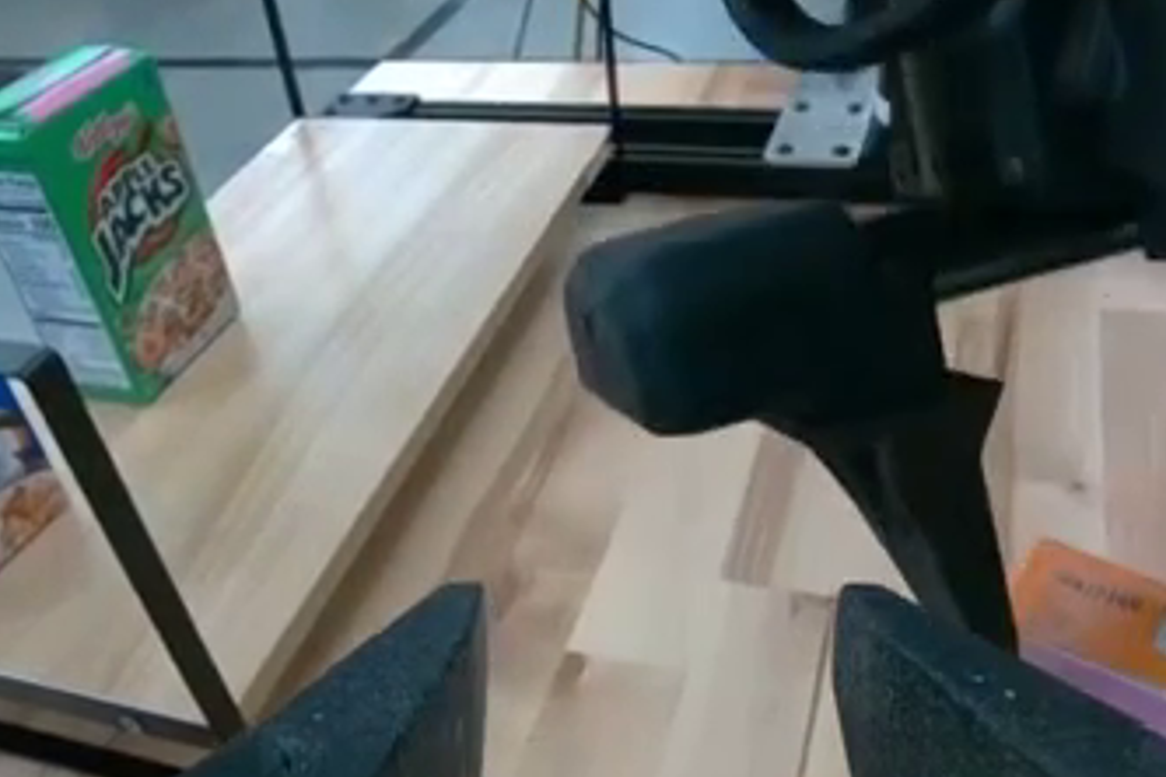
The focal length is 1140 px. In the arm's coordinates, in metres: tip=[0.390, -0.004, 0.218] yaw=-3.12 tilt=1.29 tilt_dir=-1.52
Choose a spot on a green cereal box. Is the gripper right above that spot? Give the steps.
Green cereal box: pixel (64, 145)
Going straight down, the gripper lands: below the image
Error right in the image ≈ -0.194 m
Error up in the image ≈ 0.306 m
Image right, in the arm's axes = (cos(yaw), sin(yaw)) = (cos(-3.12), sin(-3.12)) = (-1.000, -0.022)
Image up, in the arm's axes = (-sin(yaw), cos(yaw)) = (0.022, -1.000)
Move = error right × image right + error up × image up = -0.194 × (-1.000, -0.022) + 0.306 × (0.022, -1.000) = (0.201, -0.302) m
Goal = tip + move = (0.390, -0.004) + (0.201, -0.302) = (0.591, -0.306) m
Distance to move = √(0.201² + (-0.302)²) = 0.363 m
Lined up (within 0.02 m)? 0.363 ≥ 0.02, so no
